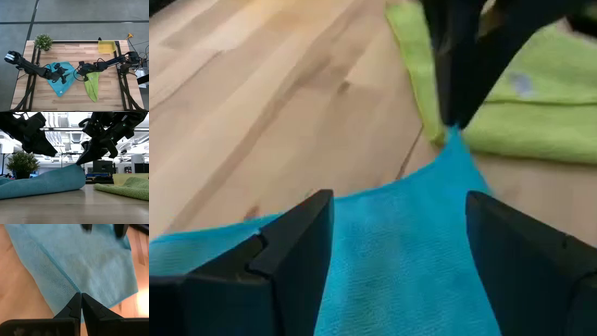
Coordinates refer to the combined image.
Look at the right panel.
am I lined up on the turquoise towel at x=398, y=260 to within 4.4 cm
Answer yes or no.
no

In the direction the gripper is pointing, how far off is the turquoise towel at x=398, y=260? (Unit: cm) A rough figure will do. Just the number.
8

